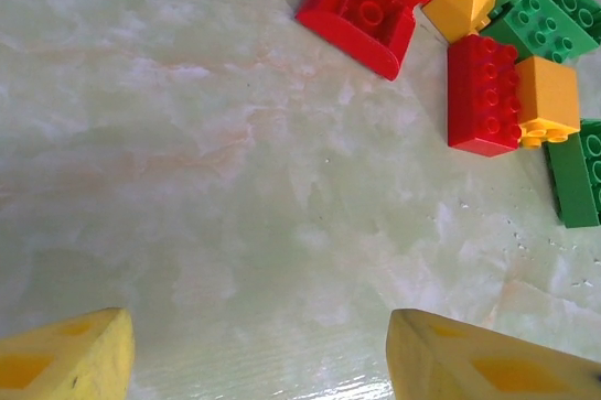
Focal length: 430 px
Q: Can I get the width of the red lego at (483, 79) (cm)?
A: 3.7 centimetres
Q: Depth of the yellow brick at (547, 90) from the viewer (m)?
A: 0.236 metres
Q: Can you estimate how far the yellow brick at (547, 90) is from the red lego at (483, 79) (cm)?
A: 3.6 centimetres
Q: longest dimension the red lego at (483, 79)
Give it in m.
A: 0.065 metres
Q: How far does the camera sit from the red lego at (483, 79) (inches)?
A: 9.3 inches
